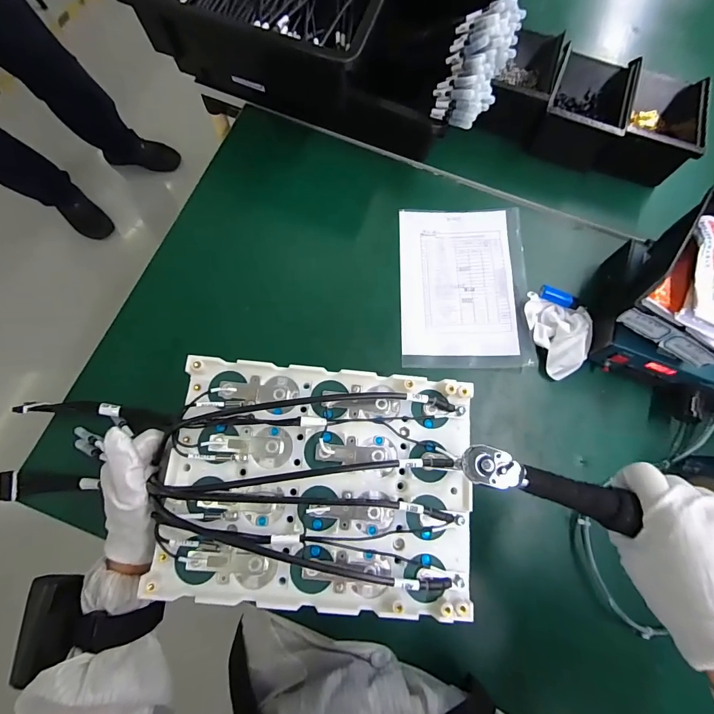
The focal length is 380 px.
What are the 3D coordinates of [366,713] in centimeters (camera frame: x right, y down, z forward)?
(0.8, 30.5, 32.8)

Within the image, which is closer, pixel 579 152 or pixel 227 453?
pixel 227 453

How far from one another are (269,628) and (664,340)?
0.557 metres

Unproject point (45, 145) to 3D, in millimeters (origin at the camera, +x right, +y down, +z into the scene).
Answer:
(-1128, -767, 1390)

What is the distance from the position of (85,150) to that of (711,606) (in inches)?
80.66

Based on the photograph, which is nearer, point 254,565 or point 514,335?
point 254,565

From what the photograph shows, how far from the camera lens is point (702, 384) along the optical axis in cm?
44.6

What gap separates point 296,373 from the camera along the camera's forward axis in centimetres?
32.5

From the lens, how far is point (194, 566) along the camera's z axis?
0.284 m

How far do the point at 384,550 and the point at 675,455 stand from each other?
0.406 meters

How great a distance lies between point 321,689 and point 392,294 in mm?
430

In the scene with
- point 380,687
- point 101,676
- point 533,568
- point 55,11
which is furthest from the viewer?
point 55,11

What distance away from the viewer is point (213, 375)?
12.74 inches

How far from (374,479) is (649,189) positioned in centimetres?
61.0

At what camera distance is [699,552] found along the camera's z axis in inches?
8.63

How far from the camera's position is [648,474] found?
0.851 feet

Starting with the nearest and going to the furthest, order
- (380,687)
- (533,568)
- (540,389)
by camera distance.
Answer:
(380,687), (533,568), (540,389)

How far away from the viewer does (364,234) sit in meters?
0.541

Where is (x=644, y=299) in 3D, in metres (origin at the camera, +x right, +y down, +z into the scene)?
(0.301, -0.060, 0.401)

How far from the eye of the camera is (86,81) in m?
1.244

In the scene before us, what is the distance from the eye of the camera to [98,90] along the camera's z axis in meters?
1.295

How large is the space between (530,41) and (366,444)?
26.88 inches
